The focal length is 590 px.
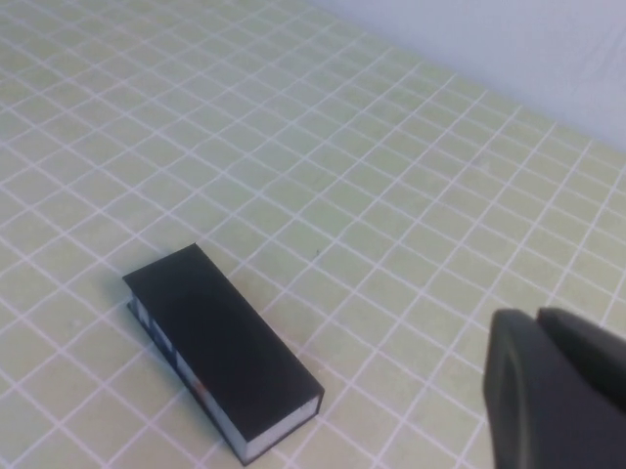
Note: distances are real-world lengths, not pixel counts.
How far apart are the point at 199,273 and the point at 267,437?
144 millimetres

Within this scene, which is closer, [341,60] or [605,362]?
[605,362]

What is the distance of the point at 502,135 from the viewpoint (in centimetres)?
75.2

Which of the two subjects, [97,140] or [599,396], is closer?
[599,396]

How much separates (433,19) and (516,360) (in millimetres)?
741

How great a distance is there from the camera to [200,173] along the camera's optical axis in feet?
2.120

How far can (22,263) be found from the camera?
533 mm

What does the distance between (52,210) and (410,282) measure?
1.163ft

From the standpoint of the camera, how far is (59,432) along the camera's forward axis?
0.416m

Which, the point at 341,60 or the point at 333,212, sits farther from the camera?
the point at 341,60

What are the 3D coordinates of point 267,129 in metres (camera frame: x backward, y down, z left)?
(-0.715, -0.142, 0.052)

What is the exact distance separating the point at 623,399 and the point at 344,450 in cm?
36.9

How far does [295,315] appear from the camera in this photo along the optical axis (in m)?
0.523

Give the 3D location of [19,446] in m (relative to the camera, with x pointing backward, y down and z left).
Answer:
(-0.405, 0.135, 0.198)

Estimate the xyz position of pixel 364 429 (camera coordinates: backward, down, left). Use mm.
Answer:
(-450, 138, -40)

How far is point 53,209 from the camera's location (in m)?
0.585

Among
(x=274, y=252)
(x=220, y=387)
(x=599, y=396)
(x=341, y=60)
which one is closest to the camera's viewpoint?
(x=599, y=396)

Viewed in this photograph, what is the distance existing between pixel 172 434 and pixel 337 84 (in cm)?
53.0

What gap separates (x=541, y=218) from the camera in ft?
2.128

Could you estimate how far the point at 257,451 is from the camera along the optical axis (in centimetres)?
41.5

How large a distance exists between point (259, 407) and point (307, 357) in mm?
93

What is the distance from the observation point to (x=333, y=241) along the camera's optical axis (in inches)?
23.31

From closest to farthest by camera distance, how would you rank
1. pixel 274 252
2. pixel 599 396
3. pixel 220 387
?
pixel 599 396
pixel 220 387
pixel 274 252
